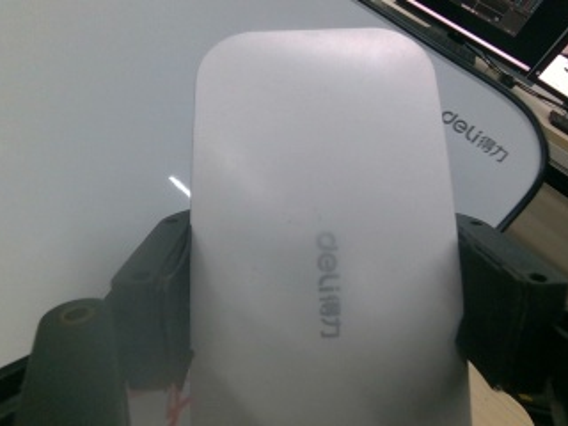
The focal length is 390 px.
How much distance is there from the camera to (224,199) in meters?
0.085

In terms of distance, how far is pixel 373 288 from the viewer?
82mm

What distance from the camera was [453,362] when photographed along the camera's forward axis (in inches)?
3.29

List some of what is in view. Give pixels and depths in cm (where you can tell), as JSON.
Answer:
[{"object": "eraser", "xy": [323, 231], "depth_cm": 8.4}, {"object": "board", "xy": [41, 134]}]

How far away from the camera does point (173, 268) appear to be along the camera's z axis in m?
0.076

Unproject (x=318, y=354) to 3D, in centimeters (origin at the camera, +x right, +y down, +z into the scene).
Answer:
(0.7, 3.0, 8.1)

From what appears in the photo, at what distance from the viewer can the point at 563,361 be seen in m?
0.067

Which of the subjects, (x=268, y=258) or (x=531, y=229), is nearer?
(x=268, y=258)

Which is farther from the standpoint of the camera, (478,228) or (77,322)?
(478,228)

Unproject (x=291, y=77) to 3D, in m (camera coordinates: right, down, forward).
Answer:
(0.002, -0.032, 0.090)

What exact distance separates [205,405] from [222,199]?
0.149 feet

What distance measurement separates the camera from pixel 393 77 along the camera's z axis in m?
0.090

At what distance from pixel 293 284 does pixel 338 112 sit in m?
0.040

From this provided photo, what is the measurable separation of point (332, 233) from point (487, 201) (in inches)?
3.95

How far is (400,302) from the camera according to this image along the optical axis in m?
0.082

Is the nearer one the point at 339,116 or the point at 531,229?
the point at 339,116

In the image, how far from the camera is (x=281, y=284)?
83 millimetres

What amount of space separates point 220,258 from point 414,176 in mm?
46
